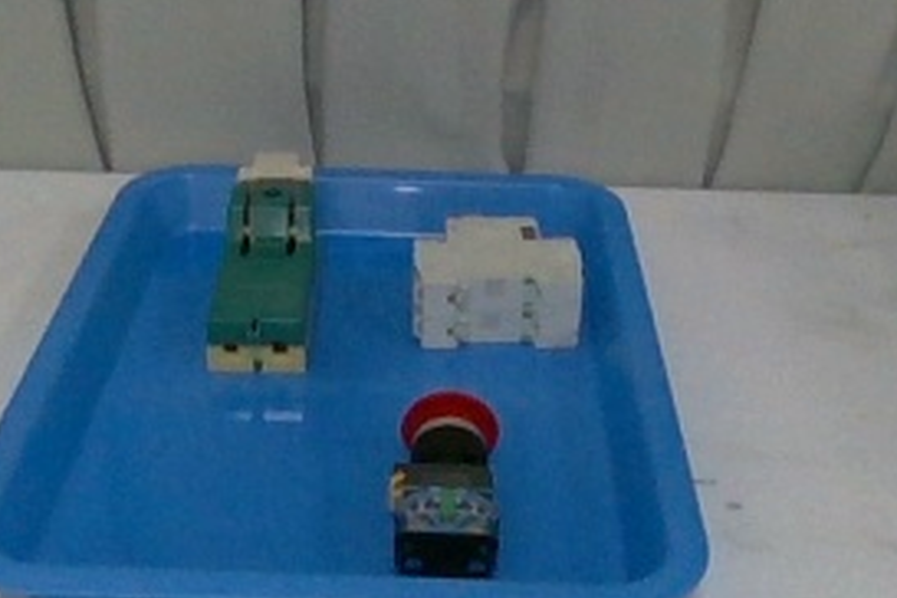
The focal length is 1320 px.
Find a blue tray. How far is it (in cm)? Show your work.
Position in the image: (136, 494)
Opposite edges: (23, 374), (676, 411)
Span in pixels = sqrt((676 - 23)**2 + (411 - 374)**2) = 654 px
True span ~ 26.4 cm
Depth = focal length * true span / span in pixels = 1320 * 26.4 / 654 = 53.3 cm
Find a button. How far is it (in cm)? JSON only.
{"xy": [451, 478], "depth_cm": 47.6}
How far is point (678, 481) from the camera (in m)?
0.48
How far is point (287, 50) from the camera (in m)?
0.70
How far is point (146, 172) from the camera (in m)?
0.76
